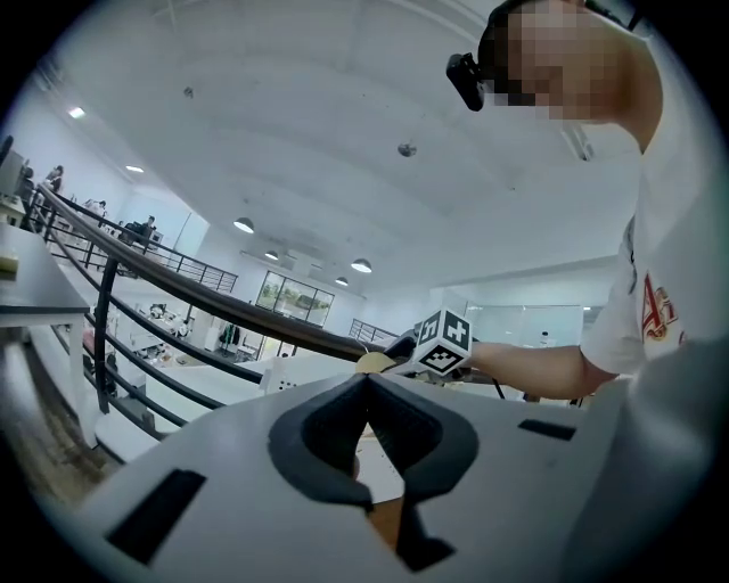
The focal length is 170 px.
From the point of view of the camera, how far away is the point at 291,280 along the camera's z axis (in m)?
6.636

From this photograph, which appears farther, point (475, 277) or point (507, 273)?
point (475, 277)

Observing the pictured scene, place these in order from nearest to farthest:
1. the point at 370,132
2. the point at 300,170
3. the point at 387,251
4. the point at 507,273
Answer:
the point at 507,273 → the point at 370,132 → the point at 300,170 → the point at 387,251

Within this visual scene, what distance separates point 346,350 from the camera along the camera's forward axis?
58.0 cm

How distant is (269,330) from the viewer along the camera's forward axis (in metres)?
0.514

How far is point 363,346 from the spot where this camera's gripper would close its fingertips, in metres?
0.520

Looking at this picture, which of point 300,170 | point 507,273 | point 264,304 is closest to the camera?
point 507,273

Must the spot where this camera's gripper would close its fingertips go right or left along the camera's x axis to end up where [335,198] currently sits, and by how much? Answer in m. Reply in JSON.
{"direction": "left", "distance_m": 0.681}

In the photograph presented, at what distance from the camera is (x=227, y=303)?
1.578 feet

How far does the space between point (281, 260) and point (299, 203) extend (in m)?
2.813

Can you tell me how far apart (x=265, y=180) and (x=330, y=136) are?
2.349 meters

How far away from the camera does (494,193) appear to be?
223.2cm

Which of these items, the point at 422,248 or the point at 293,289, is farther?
the point at 293,289

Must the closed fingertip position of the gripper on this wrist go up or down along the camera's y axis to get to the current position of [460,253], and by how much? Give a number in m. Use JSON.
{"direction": "up", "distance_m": 0.699}

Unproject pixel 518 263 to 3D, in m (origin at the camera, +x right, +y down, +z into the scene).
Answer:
(1.852, -0.322, 1.635)

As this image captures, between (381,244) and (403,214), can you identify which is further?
(381,244)

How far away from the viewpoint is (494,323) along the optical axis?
11.328 ft

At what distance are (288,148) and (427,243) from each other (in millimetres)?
3601

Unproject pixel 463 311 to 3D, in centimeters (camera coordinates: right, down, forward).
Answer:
(260.5, 54.8, 413.4)

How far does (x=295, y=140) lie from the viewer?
2.410 m

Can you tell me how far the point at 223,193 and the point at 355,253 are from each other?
4693mm

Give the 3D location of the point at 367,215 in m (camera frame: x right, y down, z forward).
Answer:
(0.097, -1.883, 4.125)

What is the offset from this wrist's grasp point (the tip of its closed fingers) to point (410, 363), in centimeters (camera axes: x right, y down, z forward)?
(8.0, 8.4, 19.3)

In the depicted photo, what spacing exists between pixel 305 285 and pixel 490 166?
21.843 ft

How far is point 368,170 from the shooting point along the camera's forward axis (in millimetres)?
2792

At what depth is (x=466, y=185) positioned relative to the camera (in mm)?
2363

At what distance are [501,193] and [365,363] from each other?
132.55 inches
